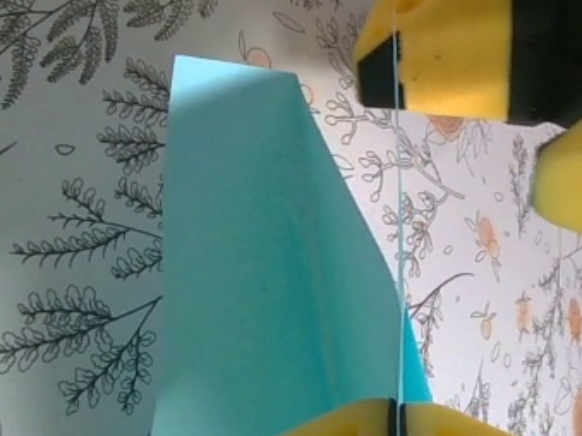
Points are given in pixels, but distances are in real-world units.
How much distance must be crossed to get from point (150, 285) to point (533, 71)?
0.446 feet

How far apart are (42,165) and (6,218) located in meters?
0.014

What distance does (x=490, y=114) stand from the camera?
0.209 m

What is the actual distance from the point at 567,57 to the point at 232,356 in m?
0.142

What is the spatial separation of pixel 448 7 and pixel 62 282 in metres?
0.123

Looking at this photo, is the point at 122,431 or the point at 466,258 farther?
the point at 466,258

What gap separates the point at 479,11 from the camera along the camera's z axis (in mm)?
189

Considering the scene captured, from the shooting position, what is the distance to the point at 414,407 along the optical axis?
0.087m

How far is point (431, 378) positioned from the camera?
24.3cm

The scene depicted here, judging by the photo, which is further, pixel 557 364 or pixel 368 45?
pixel 557 364

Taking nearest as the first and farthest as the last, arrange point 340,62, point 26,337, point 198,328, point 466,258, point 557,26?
point 26,337, point 198,328, point 557,26, point 340,62, point 466,258

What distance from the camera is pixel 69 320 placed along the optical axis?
0.147 m

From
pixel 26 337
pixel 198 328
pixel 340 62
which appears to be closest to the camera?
pixel 26 337

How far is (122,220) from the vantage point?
0.159 metres

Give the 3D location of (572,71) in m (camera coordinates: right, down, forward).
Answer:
(0.091, -0.048, 0.206)

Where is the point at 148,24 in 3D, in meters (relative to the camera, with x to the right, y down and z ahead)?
(-0.035, -0.048, 0.172)

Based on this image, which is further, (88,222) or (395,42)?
(395,42)

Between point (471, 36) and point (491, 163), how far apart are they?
122mm

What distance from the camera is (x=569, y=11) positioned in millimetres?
201

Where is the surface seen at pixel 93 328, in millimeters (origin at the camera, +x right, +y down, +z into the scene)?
(-41, 23, 150)

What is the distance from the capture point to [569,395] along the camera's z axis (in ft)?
1.090

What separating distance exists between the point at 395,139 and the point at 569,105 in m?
0.064

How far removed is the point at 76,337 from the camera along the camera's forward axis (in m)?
0.147
